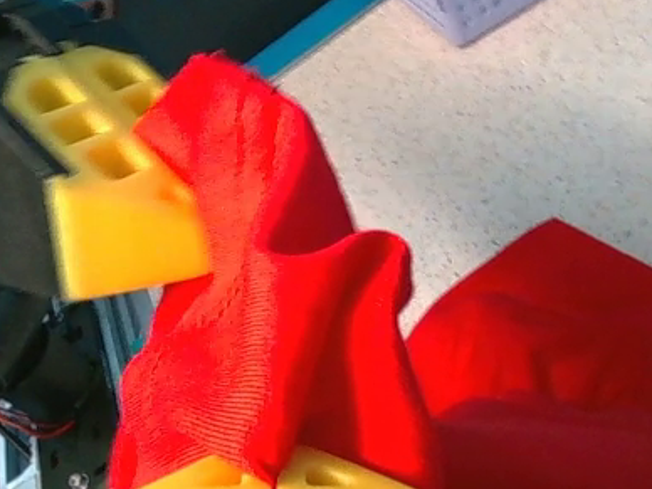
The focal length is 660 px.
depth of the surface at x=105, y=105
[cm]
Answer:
Approx. 14.7cm.
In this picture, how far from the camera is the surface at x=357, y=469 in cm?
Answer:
Approx. 8.1cm.
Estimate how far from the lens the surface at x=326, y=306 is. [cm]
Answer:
Approx. 8.6cm.
